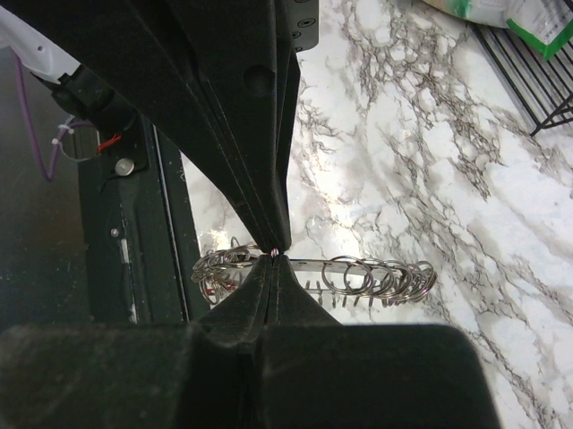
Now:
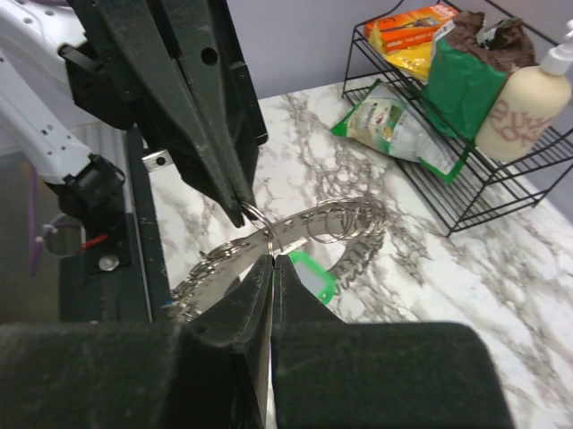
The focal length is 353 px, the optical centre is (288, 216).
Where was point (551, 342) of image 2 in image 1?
out of view
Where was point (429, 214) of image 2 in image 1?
[511, 103]
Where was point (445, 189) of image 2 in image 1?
[541, 66]
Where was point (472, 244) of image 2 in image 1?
[566, 145]
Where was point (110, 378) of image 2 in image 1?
on the gripper
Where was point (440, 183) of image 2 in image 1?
[534, 59]
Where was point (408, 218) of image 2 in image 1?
[480, 109]
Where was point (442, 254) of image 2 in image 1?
[521, 158]
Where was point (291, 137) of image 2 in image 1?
[333, 2]
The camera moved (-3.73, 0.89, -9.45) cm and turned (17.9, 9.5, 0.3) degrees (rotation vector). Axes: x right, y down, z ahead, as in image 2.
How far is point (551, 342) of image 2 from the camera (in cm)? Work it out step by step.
Match in image 1: out of view, so can't triangulate
Estimated depth ≈ 51.1 cm
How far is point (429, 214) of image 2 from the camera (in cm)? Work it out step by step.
Match in image 1: (511, 103)
Lens distortion: small
Corrected for the turn = (511, 103) rotated by (-17.9, -9.5, -0.3) degrees = (428, 221)
Disparity in y = 221 - 214 = 7 px, too small to triangulate
Estimated depth ≈ 64.7 cm
